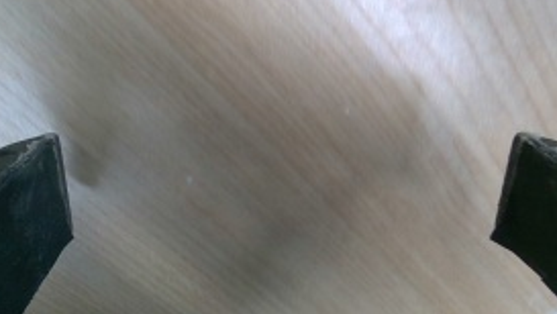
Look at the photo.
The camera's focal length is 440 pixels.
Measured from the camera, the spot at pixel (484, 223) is 11.8 cm away.
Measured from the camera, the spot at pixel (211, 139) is 9.7 cm away.
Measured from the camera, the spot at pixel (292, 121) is 9.8 cm away.
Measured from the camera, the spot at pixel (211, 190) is 10.2 cm away.
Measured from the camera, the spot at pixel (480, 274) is 12.4 cm away.
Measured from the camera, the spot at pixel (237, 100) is 9.4 cm away.
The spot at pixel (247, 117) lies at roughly 9.6 cm from the camera.
